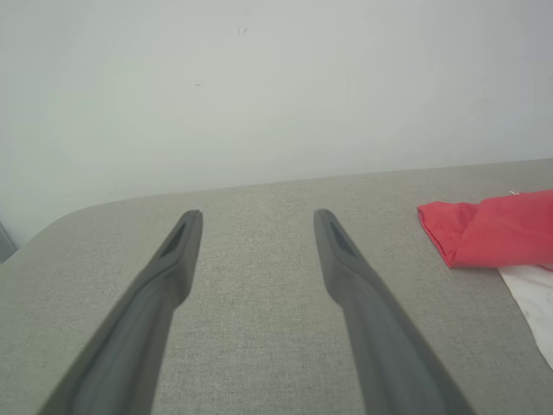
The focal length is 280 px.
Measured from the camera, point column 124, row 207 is 46.5 centimeters away.
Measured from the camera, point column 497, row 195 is 38.3 centimeters away.
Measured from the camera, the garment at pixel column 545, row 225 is 25.3 centimeters away.
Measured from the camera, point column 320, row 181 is 47.6 centimeters away.
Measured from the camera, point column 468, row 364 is 20.4 centimeters away.
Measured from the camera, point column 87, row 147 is 63.1 centimeters away.
